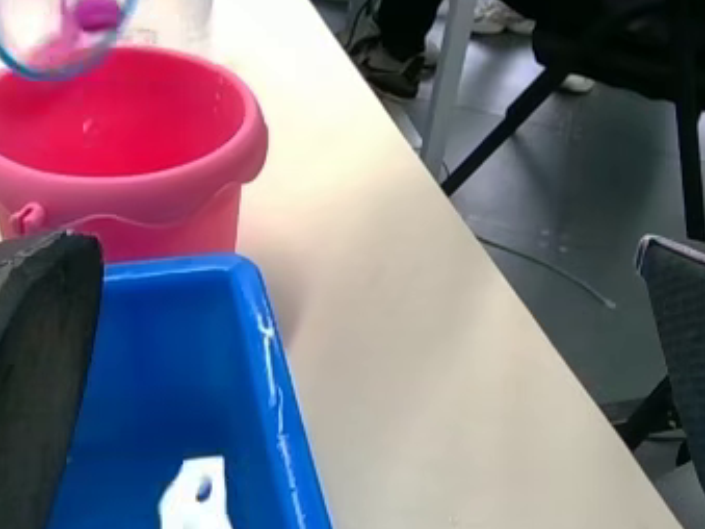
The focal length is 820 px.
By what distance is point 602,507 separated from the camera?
27.7 cm

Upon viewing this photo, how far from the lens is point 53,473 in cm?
8.3

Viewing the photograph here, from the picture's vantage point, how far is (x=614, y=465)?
0.958ft

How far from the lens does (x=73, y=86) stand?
0.323m

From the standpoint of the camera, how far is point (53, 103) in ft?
1.048

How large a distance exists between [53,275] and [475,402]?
248 mm

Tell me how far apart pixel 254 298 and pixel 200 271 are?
0.066 ft

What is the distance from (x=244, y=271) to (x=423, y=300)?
13.3cm

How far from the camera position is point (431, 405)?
0.309 m

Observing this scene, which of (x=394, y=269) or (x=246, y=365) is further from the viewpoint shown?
(x=394, y=269)

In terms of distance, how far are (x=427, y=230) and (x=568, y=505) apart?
0.164 m

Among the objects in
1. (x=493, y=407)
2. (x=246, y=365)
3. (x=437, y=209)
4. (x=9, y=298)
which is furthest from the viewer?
(x=437, y=209)

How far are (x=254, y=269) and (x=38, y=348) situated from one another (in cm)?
16.8

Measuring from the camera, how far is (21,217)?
0.256 metres

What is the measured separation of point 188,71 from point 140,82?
23 millimetres

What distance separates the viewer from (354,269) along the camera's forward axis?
37.2 cm

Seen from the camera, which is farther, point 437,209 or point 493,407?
point 437,209

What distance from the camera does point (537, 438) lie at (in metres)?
0.300

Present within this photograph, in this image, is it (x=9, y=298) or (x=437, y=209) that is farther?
(x=437, y=209)

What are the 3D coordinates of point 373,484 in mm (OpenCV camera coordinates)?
(6, 72, 275)

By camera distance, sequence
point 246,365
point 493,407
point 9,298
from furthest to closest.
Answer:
point 493,407, point 246,365, point 9,298

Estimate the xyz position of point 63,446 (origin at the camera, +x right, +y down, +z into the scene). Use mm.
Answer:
(-30, 19, 86)

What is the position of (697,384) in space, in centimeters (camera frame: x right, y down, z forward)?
(3.7, 1.3, 9.0)
